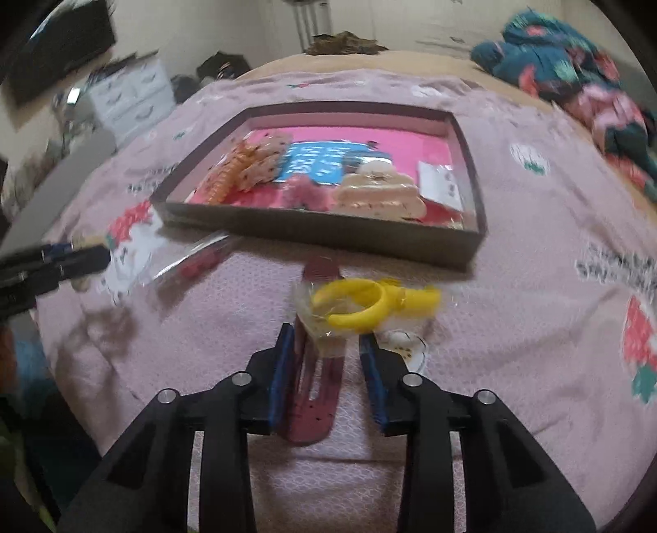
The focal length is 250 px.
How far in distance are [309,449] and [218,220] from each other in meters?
0.18

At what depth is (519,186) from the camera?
0.20 metres

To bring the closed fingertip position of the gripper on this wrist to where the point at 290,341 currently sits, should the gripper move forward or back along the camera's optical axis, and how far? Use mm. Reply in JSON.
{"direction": "back", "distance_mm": 29}

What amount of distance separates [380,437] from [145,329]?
0.596 feet

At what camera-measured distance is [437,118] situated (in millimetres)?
263

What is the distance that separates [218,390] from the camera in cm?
6.9

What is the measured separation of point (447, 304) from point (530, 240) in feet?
0.36

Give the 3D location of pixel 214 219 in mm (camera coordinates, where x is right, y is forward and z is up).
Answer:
(-94, 195, 42)

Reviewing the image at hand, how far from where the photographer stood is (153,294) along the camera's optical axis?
0.18 m

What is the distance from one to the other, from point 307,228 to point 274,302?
5.6cm

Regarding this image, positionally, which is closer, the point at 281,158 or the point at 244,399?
the point at 244,399

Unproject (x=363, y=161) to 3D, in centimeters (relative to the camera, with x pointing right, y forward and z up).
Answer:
(3.1, 19.9, 9.1)

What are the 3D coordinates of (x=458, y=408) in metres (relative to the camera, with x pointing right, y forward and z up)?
(0.043, 0.065, -0.045)

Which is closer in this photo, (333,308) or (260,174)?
(333,308)

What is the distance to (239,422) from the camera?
5.9cm

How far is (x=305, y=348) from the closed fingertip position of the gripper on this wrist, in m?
0.01

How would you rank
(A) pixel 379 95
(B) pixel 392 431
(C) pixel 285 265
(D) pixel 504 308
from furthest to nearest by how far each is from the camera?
(A) pixel 379 95 → (C) pixel 285 265 → (D) pixel 504 308 → (B) pixel 392 431

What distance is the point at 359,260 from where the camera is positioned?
0.18 metres

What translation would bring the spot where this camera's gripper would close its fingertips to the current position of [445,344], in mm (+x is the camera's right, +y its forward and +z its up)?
(68, 1, -7)

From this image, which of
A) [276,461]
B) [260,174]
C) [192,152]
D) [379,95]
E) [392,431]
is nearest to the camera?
[392,431]

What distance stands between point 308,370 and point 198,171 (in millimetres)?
271

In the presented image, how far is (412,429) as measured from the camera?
0.06 m

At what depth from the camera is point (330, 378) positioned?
12.4cm

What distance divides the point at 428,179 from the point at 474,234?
8.6 cm

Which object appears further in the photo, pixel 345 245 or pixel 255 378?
pixel 345 245

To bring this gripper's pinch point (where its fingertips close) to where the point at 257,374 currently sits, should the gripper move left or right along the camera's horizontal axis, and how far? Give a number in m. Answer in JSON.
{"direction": "left", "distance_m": 0.026}

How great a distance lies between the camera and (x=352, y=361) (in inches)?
5.17
